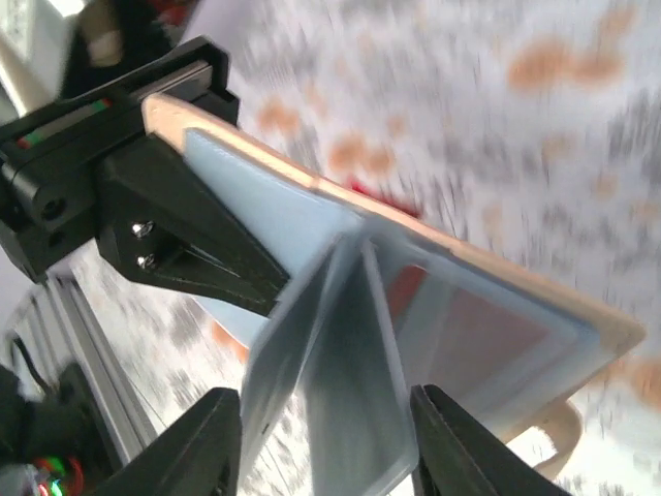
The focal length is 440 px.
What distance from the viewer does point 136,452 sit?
1.358 feet

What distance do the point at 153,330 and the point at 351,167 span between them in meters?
0.274

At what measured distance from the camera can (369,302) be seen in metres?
0.114

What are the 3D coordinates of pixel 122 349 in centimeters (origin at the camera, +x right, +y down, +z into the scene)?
(-23.5, 11.5, 49.1)

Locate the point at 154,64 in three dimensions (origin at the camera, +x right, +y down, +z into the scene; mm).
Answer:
(-62, -65, 155)

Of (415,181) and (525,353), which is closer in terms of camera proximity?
(525,353)

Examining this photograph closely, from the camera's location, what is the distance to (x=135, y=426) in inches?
16.90

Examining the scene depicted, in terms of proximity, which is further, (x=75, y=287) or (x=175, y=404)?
(x=75, y=287)

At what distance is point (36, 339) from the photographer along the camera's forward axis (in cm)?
60.5

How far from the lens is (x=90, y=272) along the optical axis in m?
0.605

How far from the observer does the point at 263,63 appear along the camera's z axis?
577 millimetres

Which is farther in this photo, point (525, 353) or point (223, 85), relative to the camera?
point (223, 85)

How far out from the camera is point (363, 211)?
12.2cm

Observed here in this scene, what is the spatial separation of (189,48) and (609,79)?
288 millimetres

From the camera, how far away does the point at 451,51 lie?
0.402 m

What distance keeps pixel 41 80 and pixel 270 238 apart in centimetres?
8.2

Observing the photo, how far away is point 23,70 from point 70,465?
43.5 centimetres
